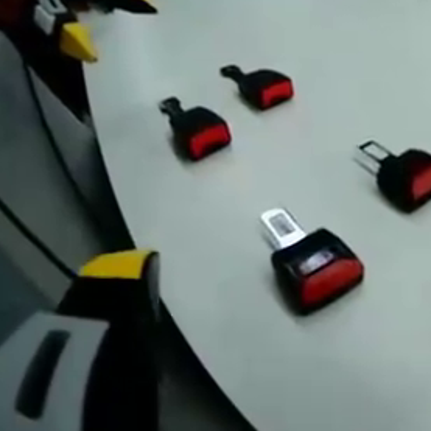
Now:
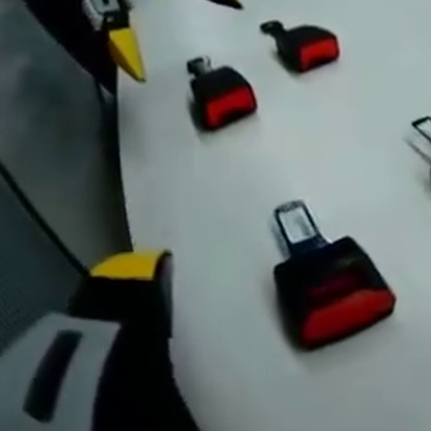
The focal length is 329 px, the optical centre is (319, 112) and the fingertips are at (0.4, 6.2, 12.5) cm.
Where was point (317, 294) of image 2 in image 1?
[307, 267]
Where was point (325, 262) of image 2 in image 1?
[309, 247]
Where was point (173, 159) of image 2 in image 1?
[163, 185]
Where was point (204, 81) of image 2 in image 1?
[182, 119]
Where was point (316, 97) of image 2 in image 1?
[277, 130]
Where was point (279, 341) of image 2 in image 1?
[280, 310]
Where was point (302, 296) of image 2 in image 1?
[296, 274]
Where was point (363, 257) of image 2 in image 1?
[337, 240]
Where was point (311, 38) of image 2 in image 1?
[270, 81]
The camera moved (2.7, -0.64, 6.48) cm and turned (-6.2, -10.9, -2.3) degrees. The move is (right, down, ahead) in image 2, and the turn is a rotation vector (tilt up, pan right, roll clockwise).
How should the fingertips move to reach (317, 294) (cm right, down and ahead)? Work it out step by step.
Same point in image 1: (307, 267)
Lens distortion: large, but it has little effect on this depth
With the camera's turn undone = (307, 267) rotated by (6.2, 10.9, 2.3) degrees = (364, 227)
Parallax in y = 227 − 294 = -67 px
Pixels from centre = 227 − 112 = 115 px
Depth = (focal length × move down − pixels from centre × move ahead) ÷ parallax = (329 × (-0.64) − 115 × 6.48) ÷ (-67) = (-210.56 − 745.2) ÷ (-67) = -955.76 ÷ (-67) = 14.3 cm
Right of the camera ≈ -0.1 cm
Down from the camera ≈ 8.9 cm
From the fingertips = (right, down, depth) − fingertips = (-0.1, 8.9, 14.3) − (0.4, 6.2, 12.5) = (-0.5, 2.7, 1.8) cm
Between the fingers? no
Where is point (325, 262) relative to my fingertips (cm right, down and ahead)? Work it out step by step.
Same point in image 1: (309, 247)
Lens distortion: large, but it has little effect on this depth
With the camera's turn undone = (309, 247) rotated by (6.2, 10.9, 2.3) degrees = (367, 209)
Parallax in y = 209 − 262 = -53 px
Pixels from centre = 209 − 112 = 97 px
Depth = (focal length × move down − pixels from centre × move ahead) ÷ parallax = (329 × (-0.64) − 97 × 6.48) ÷ (-53) = (-210.56 − 628.56) ÷ (-53) = -839.12 ÷ (-53) = 15.8 cm
Right of the camera ≈ 0.3 cm
Down from the camera ≈ 7.8 cm
From the fingertips = (right, down, depth) − fingertips = (0.3, 7.8, 15.8) − (0.4, 6.2, 12.5) = (-0.1, 1.6, 3.3) cm
Between the fingers? no
